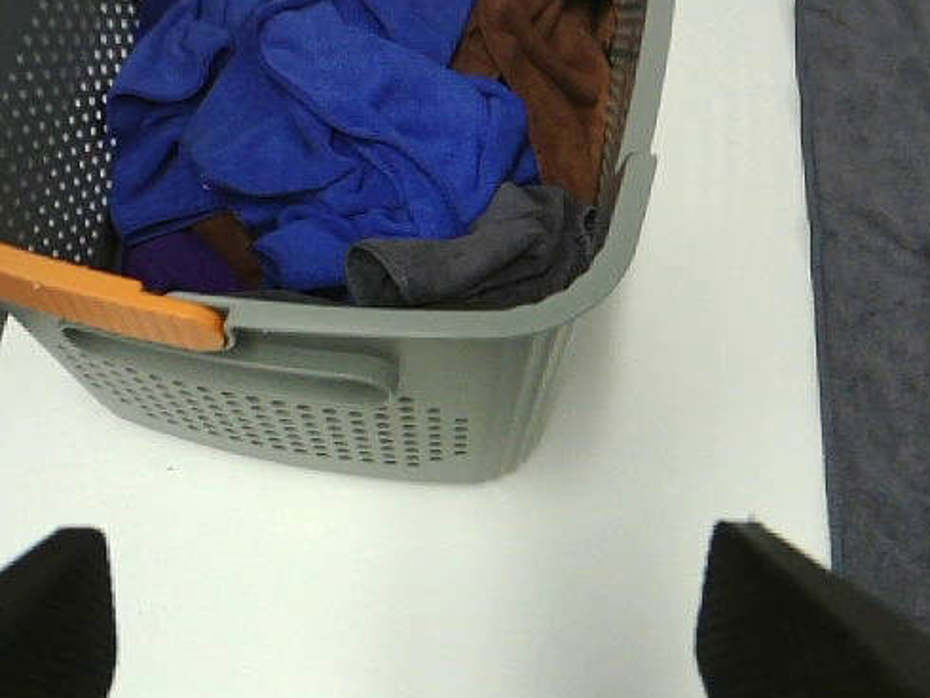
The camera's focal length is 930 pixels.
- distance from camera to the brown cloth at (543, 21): 51 cm
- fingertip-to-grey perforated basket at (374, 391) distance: 21 cm
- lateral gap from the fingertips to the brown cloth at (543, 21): right 8 cm
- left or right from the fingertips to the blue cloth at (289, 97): left
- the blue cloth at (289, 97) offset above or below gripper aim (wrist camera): up 2 cm
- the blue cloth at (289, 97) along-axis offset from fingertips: 37 cm
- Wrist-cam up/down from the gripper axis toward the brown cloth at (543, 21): up
